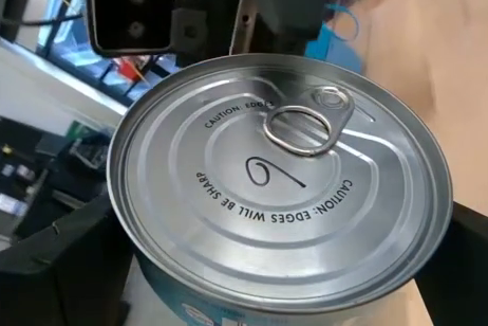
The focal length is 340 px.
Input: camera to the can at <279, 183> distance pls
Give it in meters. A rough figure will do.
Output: About 0.08m
